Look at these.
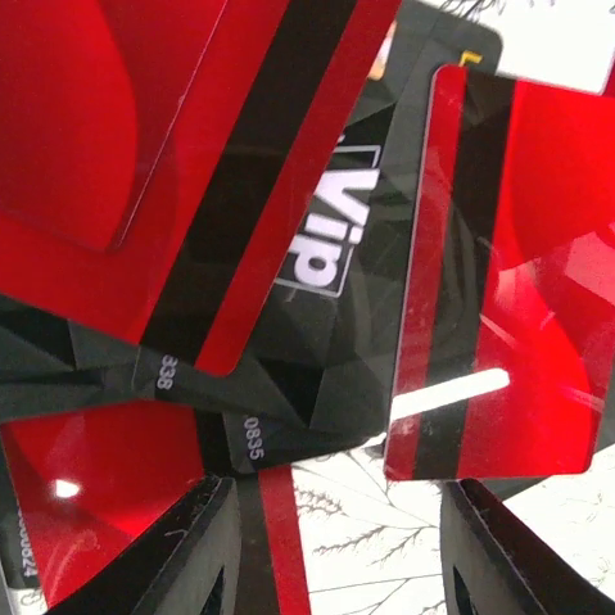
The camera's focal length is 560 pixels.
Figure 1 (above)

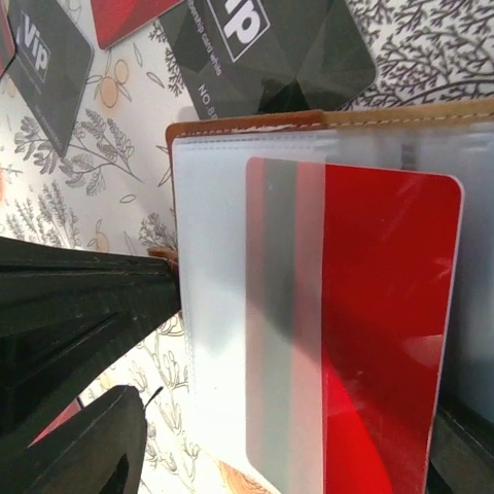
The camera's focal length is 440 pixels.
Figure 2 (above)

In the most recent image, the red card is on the right.
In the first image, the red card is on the right.
